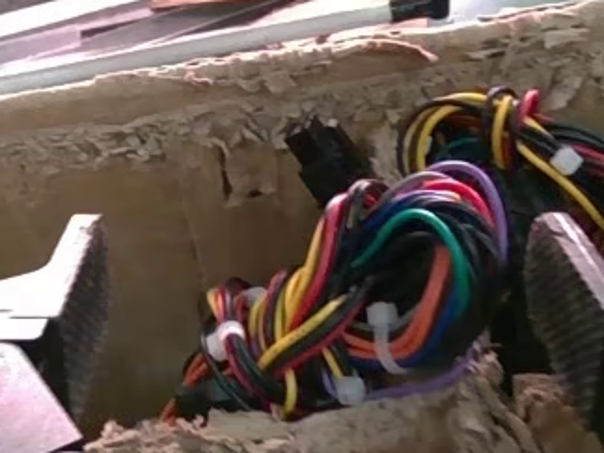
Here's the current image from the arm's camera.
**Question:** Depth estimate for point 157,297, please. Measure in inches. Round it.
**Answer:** Around 9 in.

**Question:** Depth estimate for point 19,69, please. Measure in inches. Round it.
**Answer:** Around 42 in.

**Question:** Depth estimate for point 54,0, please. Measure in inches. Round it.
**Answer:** Around 49 in.

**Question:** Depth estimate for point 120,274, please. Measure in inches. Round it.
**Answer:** Around 9 in.

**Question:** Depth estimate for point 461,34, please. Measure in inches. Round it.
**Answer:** Around 8 in.

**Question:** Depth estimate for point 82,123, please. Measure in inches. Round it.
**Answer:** Around 8 in.

